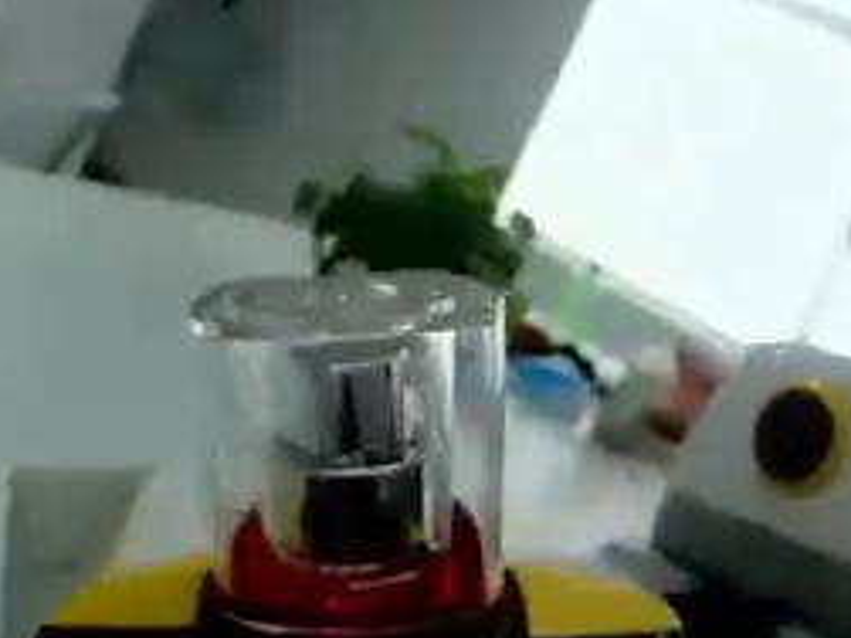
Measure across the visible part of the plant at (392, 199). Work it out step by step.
Real size: about 30.3 cm
Opposite edges: (300, 191), (496, 210)
Apparent size = sqrt((496 - 300)^2 + (210 - 191)^2) = 197 px
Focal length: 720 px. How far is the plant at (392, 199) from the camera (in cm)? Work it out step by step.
Distance from the camera = focal length * real size / apparent size = 720 * 30.3 / 197 = 110.7 cm
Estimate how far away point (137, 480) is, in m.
0.263
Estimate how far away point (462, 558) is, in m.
0.080
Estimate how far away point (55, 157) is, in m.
1.470
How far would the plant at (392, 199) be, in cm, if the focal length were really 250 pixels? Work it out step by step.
Distance from the camera = focal length * real size / apparent size = 250 * 30.3 / 197 = 38.5 cm
